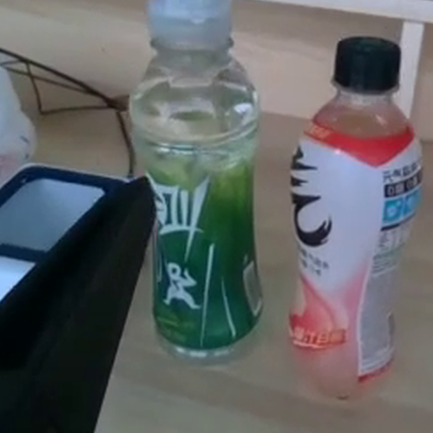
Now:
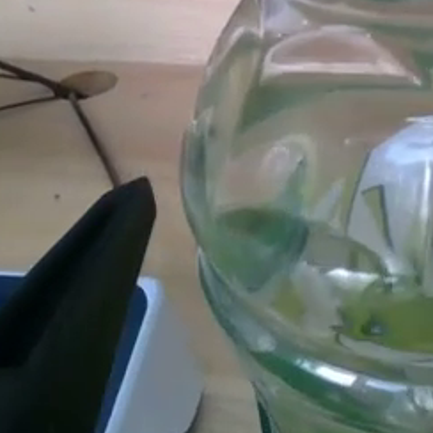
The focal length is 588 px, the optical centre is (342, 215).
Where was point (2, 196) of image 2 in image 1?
[65, 155]
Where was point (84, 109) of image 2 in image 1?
[123, 116]
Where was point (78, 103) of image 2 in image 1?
[120, 113]
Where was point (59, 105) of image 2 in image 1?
[108, 112]
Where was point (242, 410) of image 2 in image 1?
hidden
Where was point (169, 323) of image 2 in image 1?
hidden
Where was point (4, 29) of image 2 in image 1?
[85, 60]
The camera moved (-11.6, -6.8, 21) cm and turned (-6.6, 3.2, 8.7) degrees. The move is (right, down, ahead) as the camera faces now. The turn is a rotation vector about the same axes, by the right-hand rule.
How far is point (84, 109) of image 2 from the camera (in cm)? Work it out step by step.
In image 1: (123, 116)
Lens distortion: small
With the camera's turn undone = (123, 116) rotated by (6.6, -3.2, -8.7) degrees = (61, 81)
Parallax in y = 81 - 109 = -28 px
Pixels from centre = 81 - 215 = -134 px
Depth = (focal length × move down - pixels from centre × move ahead) / parallax = (588 × (-6.8) - (-134) × 21) / (-28) = (-3998.4 - (-2814)) / (-28) = -1184.4 / (-28) = 42.3 cm
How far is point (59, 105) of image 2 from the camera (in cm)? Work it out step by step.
In image 1: (108, 112)
Lens distortion: small
With the camera's turn undone = (108, 112) rotated by (6.6, -3.2, -8.7) degrees = (44, 79)
Parallax in y = 79 - 105 = -26 px
Pixels from centre = 79 - 215 = -136 px
Depth = (focal length × move down - pixels from centre × move ahead) / parallax = (588 × (-6.8) - (-136) × 21) / (-26) = (-3998.4 - (-2856)) / (-26) = -1142.4 / (-26) = 43.9 cm
